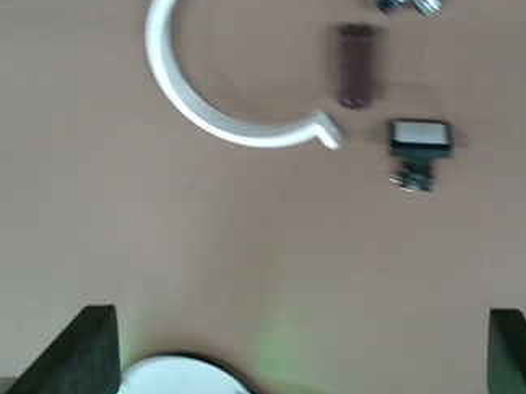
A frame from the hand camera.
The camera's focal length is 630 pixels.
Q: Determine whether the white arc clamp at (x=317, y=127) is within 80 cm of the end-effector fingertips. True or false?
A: True.
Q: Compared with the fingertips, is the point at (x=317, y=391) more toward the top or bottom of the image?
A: Bottom.
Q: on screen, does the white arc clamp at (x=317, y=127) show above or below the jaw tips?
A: Above.
